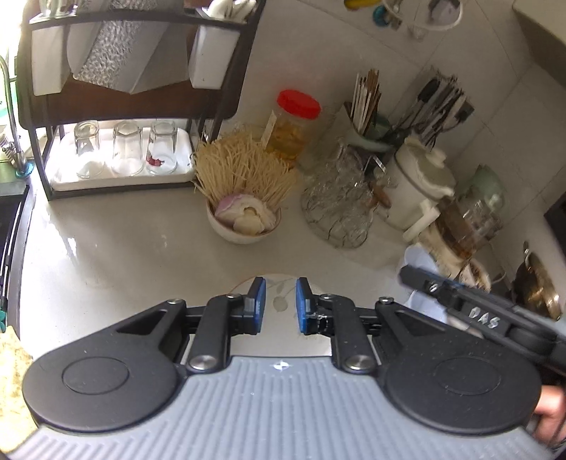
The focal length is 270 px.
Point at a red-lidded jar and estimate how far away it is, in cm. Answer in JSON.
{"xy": [286, 136], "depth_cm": 53.0}
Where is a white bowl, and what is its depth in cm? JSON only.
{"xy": [221, 229], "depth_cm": 36.3}
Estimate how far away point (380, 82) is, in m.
0.575
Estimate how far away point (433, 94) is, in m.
0.582
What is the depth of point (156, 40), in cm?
23.3
